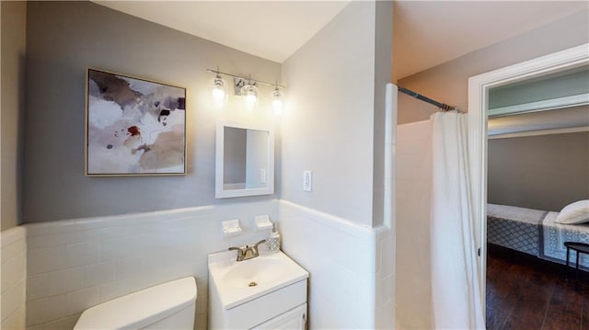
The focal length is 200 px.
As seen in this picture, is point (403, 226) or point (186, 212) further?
point (403, 226)

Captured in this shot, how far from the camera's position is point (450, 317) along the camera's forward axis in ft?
4.30

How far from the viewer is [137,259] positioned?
1151 mm

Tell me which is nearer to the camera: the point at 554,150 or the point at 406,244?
the point at 406,244

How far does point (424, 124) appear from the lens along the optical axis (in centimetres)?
158

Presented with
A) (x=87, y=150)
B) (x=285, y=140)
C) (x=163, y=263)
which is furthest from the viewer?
(x=285, y=140)

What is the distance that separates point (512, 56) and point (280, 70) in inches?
59.3

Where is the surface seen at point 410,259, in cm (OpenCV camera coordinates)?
(96, 78, 163)

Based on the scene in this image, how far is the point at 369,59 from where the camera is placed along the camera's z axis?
93cm

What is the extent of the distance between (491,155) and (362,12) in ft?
18.8

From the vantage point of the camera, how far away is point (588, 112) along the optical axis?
2594 mm

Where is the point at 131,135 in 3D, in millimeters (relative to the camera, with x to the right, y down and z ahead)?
(-914, -165, 1106)

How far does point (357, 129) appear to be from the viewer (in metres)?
0.99

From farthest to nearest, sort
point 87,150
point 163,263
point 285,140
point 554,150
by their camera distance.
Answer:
point 554,150 → point 285,140 → point 163,263 → point 87,150

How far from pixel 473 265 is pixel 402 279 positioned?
54cm

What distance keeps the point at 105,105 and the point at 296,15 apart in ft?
3.76

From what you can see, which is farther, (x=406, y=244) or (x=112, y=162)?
(x=406, y=244)

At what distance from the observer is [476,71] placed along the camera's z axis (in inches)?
52.9

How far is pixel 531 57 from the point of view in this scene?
112cm

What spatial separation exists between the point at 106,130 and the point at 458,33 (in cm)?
209

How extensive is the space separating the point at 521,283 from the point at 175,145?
412 centimetres

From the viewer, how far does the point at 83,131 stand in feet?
3.36

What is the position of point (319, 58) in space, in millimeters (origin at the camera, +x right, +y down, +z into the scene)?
(158, -666, 1233)
